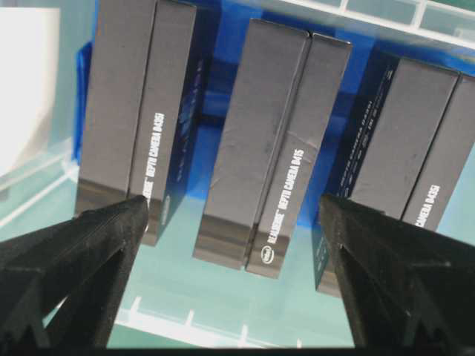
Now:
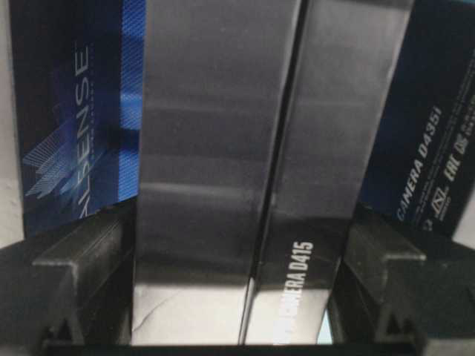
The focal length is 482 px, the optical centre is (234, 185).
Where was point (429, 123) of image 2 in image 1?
[367, 109]
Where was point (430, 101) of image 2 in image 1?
[369, 100]
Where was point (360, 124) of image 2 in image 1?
[330, 98]
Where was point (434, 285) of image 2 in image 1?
on the gripper
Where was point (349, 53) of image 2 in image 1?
[327, 67]
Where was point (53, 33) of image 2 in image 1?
[197, 48]
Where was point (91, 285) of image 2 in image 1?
on the gripper
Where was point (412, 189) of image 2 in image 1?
[357, 142]
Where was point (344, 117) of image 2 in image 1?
[323, 94]
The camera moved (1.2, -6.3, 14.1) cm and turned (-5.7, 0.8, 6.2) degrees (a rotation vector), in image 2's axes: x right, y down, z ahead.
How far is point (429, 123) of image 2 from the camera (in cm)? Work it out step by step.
In image 1: (367, 109)
Lens distortion: small
Without the rotation = (367, 109) rotated by (5.7, -0.8, -6.2) degrees = (351, 45)
Disparity in x = 351 − 429 = -78 px
Pixels from centre = 351 − 234 = 117 px
Depth = (focal length × move right − pixels from centre × move ahead) ÷ disparity = (482 × 1.2 − 117 × 14.1) ÷ (-78) = (578.4 − 1649.7) ÷ (-78) = -1071.3 ÷ (-78) = 13.7 cm
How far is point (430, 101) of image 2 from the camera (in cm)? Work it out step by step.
In image 1: (369, 100)
Lens distortion: small
Without the rotation = (369, 100) rotated by (5.7, -0.8, -6.2) degrees = (352, 36)
Disparity in x = 352 − 430 = -78 px
Pixels from centre = 352 − 234 = 118 px
Depth = (focal length × move right − pixels from centre × move ahead) ÷ disparity = (482 × 1.2 − 118 × 14.1) ÷ (-78) = (578.4 − 1663.8) ÷ (-78) = -1085.4 ÷ (-78) = 13.9 cm
